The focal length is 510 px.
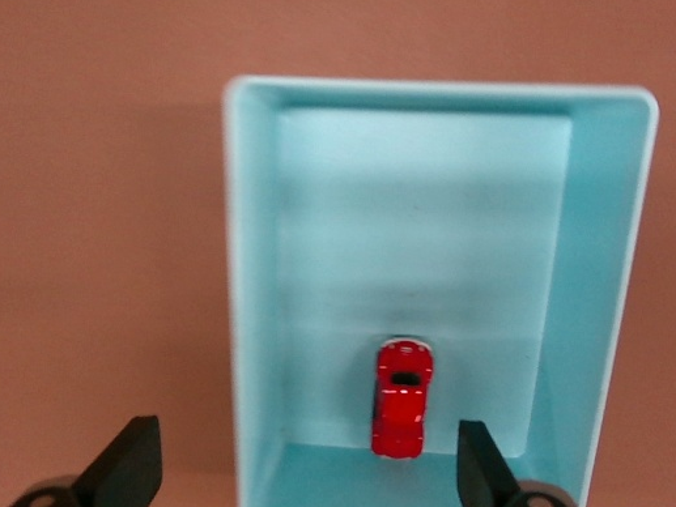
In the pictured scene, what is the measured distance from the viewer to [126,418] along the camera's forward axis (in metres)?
0.473

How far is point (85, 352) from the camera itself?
45.8 cm

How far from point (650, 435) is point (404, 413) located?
0.226 meters

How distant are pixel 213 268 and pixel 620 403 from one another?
369 mm

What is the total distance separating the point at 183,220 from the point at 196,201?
20mm

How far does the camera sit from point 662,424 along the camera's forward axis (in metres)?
0.435

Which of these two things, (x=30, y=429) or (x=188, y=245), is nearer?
(x=188, y=245)

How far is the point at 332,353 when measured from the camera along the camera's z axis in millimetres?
441

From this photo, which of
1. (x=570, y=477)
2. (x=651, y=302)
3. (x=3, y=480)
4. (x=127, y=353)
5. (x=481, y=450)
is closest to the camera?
(x=481, y=450)

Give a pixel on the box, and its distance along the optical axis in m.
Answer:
(237, 260), 0.322 m

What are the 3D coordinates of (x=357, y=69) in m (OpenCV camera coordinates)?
(0.015, -0.138, 0.379)

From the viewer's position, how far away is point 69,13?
38.4cm

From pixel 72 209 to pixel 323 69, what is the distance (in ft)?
0.782

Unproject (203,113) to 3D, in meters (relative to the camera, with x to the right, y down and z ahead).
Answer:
(-0.105, -0.110, 0.396)

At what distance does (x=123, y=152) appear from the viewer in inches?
16.08

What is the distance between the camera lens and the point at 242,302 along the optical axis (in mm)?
336

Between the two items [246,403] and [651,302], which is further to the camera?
[651,302]

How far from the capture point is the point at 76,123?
1.330 ft

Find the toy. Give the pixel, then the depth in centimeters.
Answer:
[402,397], 40.4 centimeters
